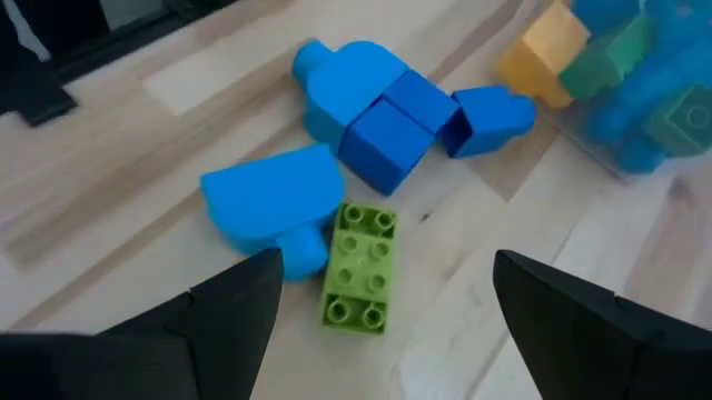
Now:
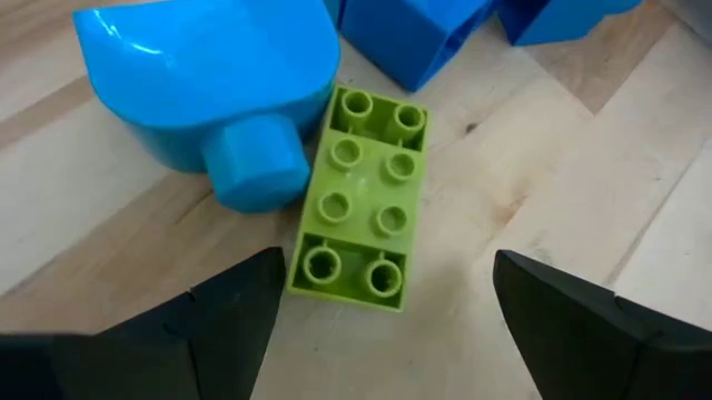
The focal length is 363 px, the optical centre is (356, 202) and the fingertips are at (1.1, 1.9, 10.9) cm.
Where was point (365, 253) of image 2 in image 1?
[362, 303]
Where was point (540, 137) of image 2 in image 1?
[471, 219]
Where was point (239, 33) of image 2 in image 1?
[287, 181]
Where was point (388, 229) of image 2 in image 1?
[375, 287]
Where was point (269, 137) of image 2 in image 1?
[305, 239]
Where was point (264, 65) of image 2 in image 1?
[301, 198]
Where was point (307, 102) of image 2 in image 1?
[325, 217]
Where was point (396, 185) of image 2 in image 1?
[378, 261]
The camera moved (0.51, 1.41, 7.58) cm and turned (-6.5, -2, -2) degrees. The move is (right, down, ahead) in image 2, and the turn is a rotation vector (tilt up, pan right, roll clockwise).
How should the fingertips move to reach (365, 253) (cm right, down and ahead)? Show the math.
In image 1: (362, 303)
Lens distortion: small
With the camera's turn undone = (362, 303) rotated by (6.5, 2, 2) degrees = (372, 260)
Shift in x = 372 - 365 = 7 px, too small to triangulate
Depth by eye ≈ 10.0 cm
Right of the camera = (x - centre x) * depth / focal length = (365 - 356) * 10.0 / 363 = 0.2 cm
Down from the camera = (y - centre y) * depth / focal length = (253 - 202) * 10.0 / 363 = 1.4 cm
From the fingertips = (right, down, depth) - fingertips = (0.2, 1.4, 10.0) - (1.1, 1.9, 10.9) = (-0.9, -0.5, -0.9) cm
Between the fingers? yes
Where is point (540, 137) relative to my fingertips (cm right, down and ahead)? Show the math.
In image 1: (471, 219)
Lens distortion: small
With the camera's turn undone = (471, 219) rotated by (6.5, 2, 2) degrees = (485, 182)
Shift in x = 485 - 540 = -55 px
Pixels from centre = 485 - 356 = 129 px
Depth = (focal length * move right - pixels from centre * move ahead) / shift = (363 * 0.51 - 129 * 7.58) / (-55) = (185.13 - 977.82) / (-55) = -792.69 / (-55) = 14.4 cm
Right of the camera = (x - centre x) * depth / focal length = (540 - 356) * 14.4 / 363 = 7.3 cm
Down from the camera = (y - centre y) * depth / focal length = (137 - 202) * 14.4 / 363 = -2.6 cm
From the fingertips = (right, down, depth) - fingertips = (7.3, -2.6, 14.4) - (1.1, 1.9, 10.9) = (6.2, -4.5, 3.5) cm
Between the fingers? no
